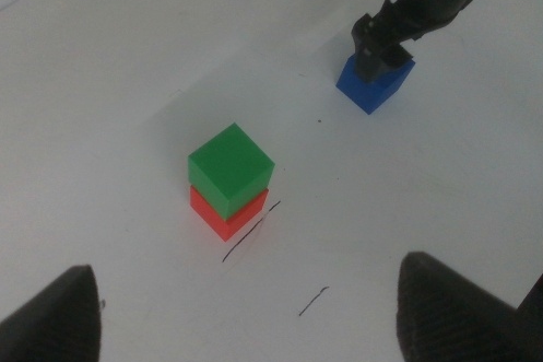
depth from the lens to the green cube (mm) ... 377
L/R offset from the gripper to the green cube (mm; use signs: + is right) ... -8
